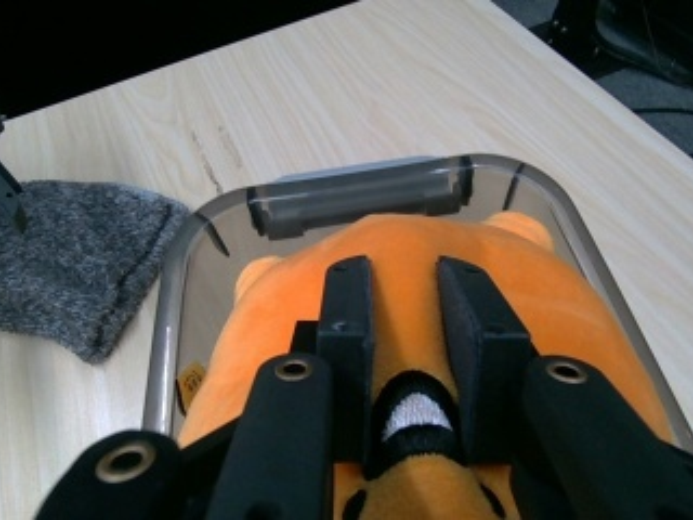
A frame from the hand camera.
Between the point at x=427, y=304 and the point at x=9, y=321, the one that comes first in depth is the point at x=427, y=304.
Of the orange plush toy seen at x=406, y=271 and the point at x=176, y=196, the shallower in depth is the orange plush toy seen at x=406, y=271.
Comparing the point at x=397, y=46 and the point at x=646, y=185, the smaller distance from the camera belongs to the point at x=646, y=185.
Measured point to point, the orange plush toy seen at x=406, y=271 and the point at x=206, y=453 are 6 cm apart.
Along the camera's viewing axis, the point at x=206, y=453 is 7 cm out.
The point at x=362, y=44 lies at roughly 47 cm from the camera.
